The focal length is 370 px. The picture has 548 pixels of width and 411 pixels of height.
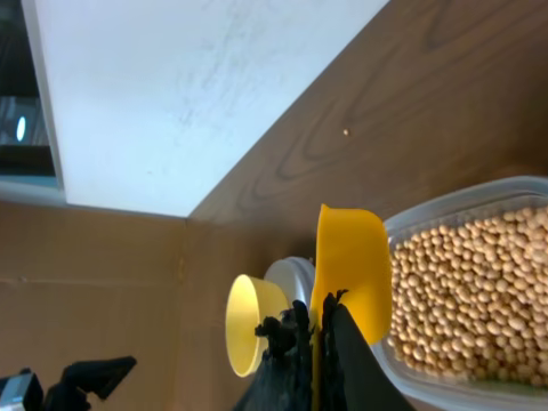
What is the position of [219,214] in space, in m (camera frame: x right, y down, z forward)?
(-0.130, 0.021, 0.923)

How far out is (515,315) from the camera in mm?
200

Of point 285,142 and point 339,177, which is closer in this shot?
point 339,177

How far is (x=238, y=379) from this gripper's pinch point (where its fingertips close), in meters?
0.648

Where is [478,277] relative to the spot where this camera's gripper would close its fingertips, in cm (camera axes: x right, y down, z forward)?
(11.7, 1.0, 12.1)

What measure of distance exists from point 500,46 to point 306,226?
12.48 inches

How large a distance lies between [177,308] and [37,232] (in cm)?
45.5

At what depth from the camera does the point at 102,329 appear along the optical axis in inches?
43.43

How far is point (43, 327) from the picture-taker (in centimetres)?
105.4

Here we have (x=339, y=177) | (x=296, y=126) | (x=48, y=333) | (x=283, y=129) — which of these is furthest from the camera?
(x=48, y=333)

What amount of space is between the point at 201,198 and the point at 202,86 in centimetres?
54.6

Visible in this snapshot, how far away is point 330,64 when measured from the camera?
0.516 metres

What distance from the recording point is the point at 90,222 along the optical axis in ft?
3.842

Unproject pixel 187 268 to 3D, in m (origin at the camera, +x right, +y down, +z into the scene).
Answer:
(-0.264, 0.196, 1.177)

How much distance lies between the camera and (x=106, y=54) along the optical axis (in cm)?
51.6

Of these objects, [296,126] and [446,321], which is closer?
[446,321]

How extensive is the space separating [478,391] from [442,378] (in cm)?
2.6

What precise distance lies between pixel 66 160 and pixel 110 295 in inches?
18.00

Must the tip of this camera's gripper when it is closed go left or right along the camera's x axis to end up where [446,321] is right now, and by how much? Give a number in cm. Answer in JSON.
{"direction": "right", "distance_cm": 10.2}

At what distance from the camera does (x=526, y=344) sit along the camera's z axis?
18.8cm

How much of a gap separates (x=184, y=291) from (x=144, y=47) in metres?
0.830

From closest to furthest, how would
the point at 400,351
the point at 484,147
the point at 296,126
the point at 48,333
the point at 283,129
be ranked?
the point at 400,351, the point at 484,147, the point at 296,126, the point at 283,129, the point at 48,333

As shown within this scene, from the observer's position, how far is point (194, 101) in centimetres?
61.6

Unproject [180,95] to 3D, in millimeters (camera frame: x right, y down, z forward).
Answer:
(-147, -176, 604)

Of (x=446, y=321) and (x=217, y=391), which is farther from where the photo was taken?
(x=217, y=391)

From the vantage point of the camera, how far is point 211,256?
3.079 ft

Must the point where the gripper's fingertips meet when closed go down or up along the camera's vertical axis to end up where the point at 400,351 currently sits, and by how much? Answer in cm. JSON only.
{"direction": "down", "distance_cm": 6.6}
